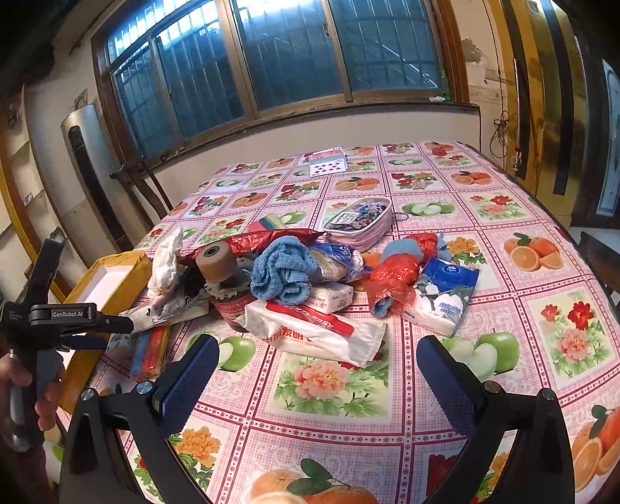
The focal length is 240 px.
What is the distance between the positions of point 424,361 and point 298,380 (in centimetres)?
12.0

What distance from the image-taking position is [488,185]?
0.35m

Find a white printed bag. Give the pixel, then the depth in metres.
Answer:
(318, 330), 0.165 metres

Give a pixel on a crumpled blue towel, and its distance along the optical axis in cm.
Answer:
(282, 271), 18.8 cm

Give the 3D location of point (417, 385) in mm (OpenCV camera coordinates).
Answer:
(79, 91, 157)

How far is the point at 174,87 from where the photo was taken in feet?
3.95

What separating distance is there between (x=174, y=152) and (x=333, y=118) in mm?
1291

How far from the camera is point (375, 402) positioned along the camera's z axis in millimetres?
155

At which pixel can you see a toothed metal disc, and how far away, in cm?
(229,291), 20.6 cm

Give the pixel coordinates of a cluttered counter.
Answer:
[426,392]

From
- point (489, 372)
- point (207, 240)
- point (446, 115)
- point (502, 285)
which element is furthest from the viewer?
point (446, 115)

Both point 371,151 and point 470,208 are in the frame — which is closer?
point 470,208

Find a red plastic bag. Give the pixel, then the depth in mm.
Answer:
[395, 275], 209 mm

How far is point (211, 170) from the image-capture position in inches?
58.74

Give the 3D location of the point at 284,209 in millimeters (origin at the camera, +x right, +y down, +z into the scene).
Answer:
(-59, -107, 432)

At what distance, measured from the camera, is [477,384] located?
0.205 ft

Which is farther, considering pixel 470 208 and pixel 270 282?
pixel 470 208

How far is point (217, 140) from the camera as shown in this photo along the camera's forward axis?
1.35m

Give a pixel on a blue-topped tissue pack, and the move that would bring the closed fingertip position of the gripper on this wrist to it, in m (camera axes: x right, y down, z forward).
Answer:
(442, 294), offset (0.108, -0.013, 0.057)

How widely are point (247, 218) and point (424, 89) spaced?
1.40 meters

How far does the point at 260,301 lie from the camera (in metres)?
0.19

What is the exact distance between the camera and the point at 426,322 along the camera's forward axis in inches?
7.24

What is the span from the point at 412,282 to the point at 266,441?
183mm
